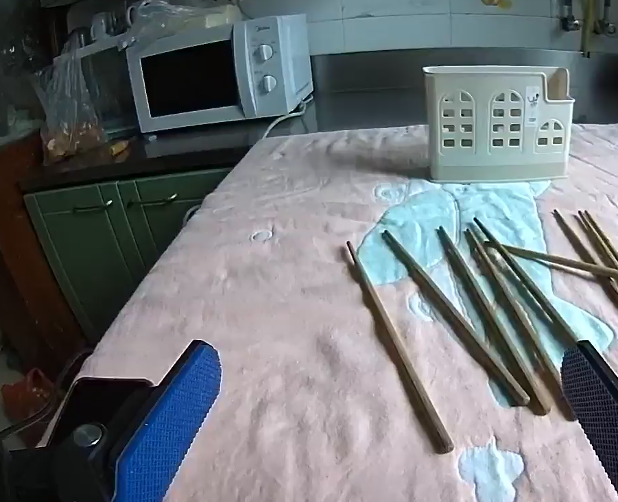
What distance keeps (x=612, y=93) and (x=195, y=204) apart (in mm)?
1229

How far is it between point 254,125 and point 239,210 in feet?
1.680

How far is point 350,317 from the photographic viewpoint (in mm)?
326

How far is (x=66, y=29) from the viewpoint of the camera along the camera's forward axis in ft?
3.644

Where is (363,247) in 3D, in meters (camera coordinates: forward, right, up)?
(0.411, 0.053, 0.003)

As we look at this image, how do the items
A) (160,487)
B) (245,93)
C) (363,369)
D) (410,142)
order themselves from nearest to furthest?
(160,487) → (363,369) → (410,142) → (245,93)

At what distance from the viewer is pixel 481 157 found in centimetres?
48.5

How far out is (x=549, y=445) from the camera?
0.642 feet

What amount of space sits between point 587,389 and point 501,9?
4.327ft

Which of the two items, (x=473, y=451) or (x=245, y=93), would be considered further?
(x=245, y=93)

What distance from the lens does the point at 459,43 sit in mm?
1119

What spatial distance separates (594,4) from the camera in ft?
3.033

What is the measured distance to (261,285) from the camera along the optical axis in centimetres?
38.0

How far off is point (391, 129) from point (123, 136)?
2.628 feet

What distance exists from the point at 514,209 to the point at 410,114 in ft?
1.702

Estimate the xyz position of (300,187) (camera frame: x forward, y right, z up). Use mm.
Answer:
(564, -12, 84)

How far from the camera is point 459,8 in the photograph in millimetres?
1062

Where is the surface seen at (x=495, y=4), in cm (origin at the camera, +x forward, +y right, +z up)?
(102.9, 53.5, 75.0)

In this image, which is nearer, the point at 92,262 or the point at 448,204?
the point at 448,204

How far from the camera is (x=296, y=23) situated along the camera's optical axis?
100.1 cm

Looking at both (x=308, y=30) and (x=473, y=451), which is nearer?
(x=473, y=451)

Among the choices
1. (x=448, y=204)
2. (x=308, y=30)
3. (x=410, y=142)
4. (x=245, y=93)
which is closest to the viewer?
(x=448, y=204)

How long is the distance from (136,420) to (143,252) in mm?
1037
